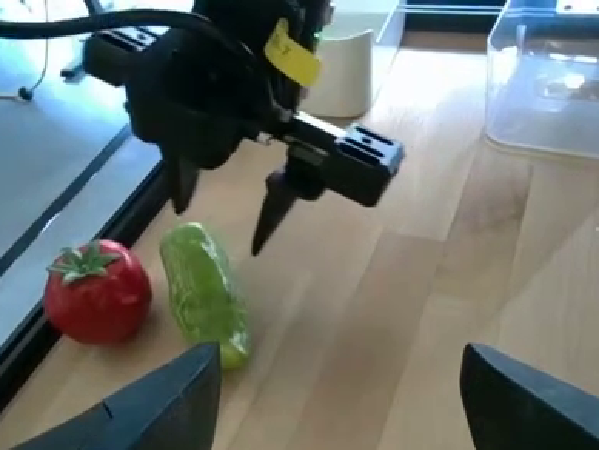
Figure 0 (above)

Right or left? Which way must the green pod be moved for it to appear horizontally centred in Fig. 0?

right

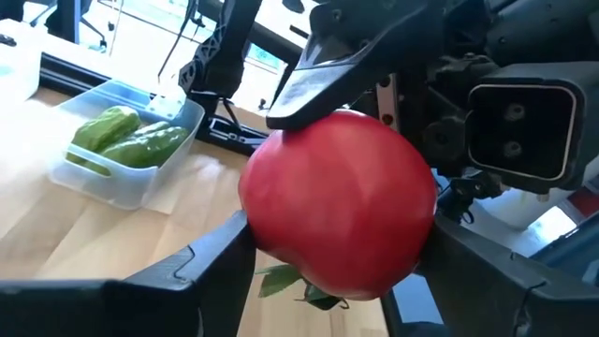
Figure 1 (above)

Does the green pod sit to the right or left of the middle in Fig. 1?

left

